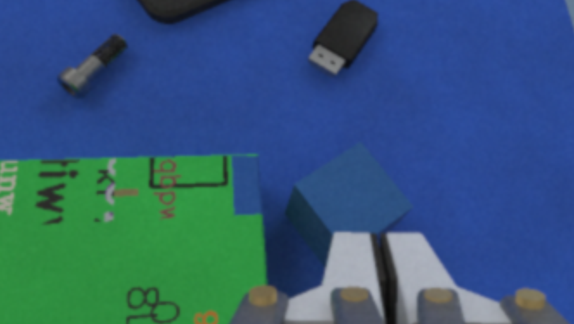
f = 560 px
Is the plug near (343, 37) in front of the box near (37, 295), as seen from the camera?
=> No
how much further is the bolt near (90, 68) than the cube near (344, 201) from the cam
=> Around 3.4 cm
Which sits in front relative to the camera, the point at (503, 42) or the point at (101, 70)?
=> The point at (101, 70)
